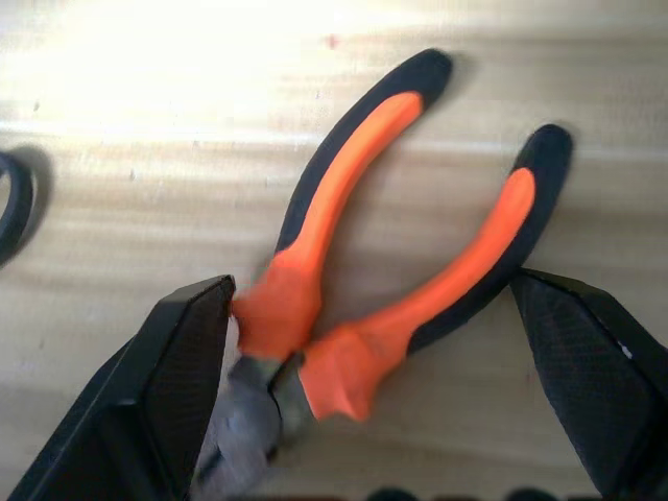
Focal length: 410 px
Q1. Say the depth of the surface at (360, 259). Use cm.
A1. 11.1 cm.

Q2. The surface at (490, 233) to the surface at (491, 153), how far, in cm?
A2. 2.6 cm.

Q3. Depth to the surface at (74, 68), please. Use cm.
A3. 14.0 cm.

Q4. How far do you reckon the surface at (74, 68) is from the surface at (432, 37), in cm?
A4. 12.0 cm.

Q5. Looking at this photo, what's the depth of the surface at (432, 37), in cm?
A5. 12.1 cm.

Q6. Estimate the camera's range to the surface at (490, 233). Use cm.
A6. 10.0 cm.

Q7. The surface at (491, 153) is how far from the camera, in cm?
A7. 11.2 cm.

Q8. How far is the surface at (346, 392) from where the picture was taken, in cm?
A8. 9.1 cm.

